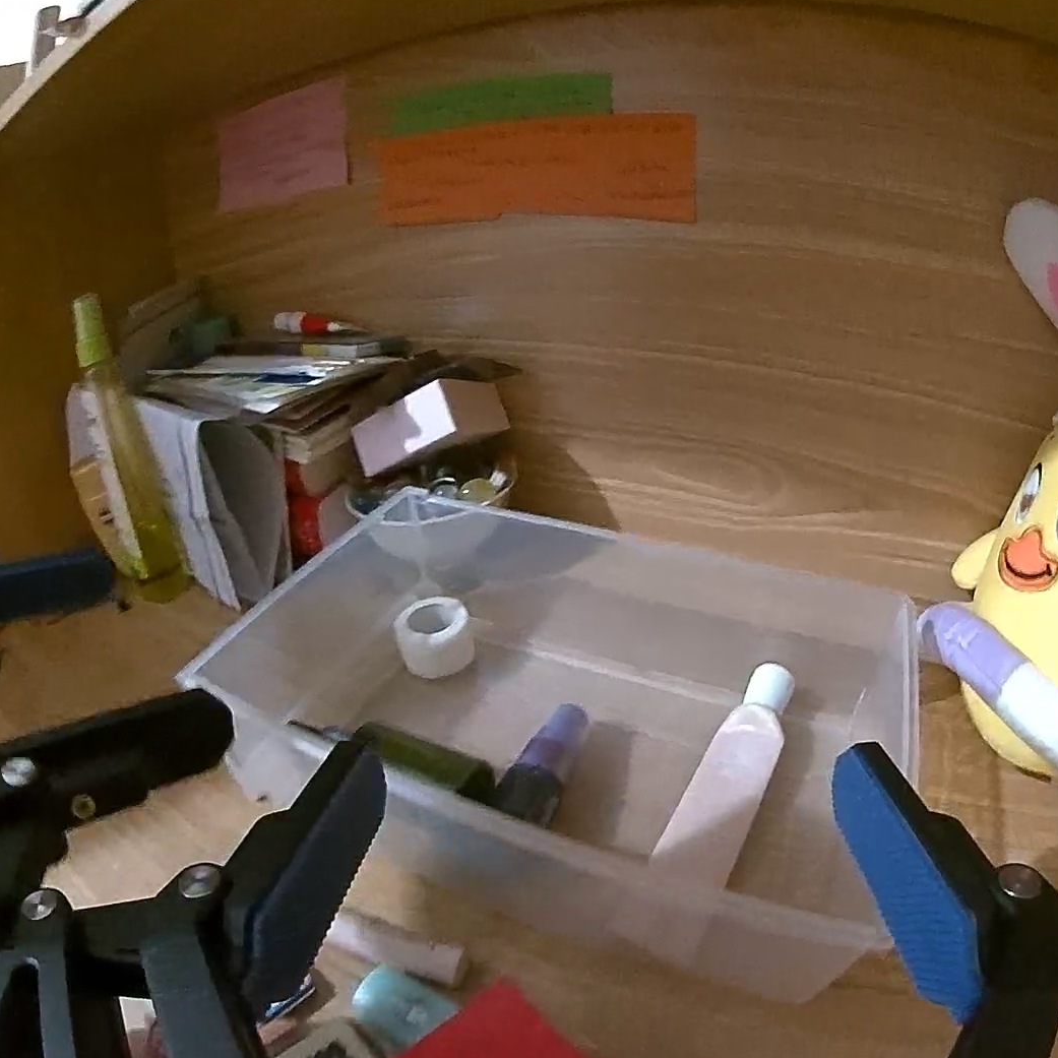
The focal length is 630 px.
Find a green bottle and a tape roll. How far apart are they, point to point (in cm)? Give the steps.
Green bottle: pixel (138, 510), depth ≈ 33.2 cm
Tape roll: pixel (432, 629), depth ≈ 32.1 cm
Offset across the image ≈ 23.2 cm
Depth offset = 33.2 - 32.1 = 1.1 cm
Total distance = √(offset across the image² + depth offset²) = √(23.2² + 1.1²) = 23.2 cm
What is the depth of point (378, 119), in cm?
30.8
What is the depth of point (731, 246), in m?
0.298
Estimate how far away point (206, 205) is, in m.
0.377
